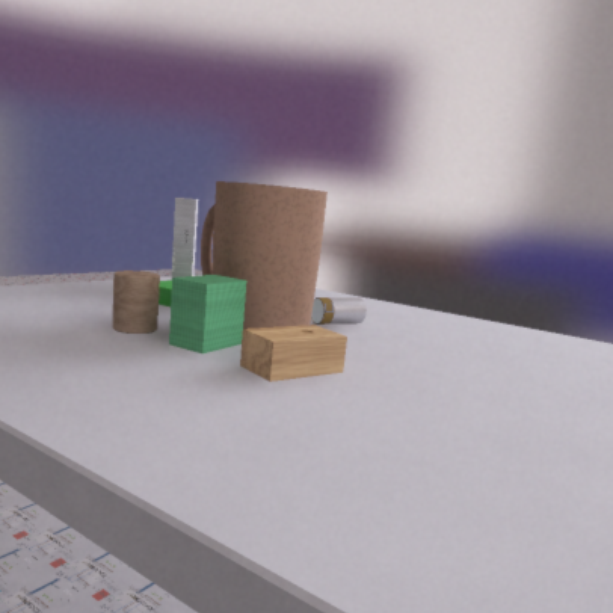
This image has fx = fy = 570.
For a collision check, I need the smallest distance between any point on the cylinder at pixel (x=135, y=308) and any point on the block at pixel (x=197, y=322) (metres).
0.033
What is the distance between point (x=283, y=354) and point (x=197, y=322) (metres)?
0.080
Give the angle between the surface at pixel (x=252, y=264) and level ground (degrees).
88
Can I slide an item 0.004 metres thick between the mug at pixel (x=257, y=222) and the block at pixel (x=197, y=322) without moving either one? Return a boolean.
True
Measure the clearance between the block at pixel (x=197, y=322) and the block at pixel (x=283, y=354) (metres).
0.036
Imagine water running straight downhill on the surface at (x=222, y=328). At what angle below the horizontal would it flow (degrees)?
90
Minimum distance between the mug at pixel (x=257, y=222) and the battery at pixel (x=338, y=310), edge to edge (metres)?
0.026
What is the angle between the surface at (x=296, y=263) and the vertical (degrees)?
2
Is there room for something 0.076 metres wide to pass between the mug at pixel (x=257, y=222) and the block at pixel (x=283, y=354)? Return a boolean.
False
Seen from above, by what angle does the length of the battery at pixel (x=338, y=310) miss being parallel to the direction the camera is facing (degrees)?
58
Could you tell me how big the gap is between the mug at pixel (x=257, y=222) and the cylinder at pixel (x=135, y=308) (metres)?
0.044
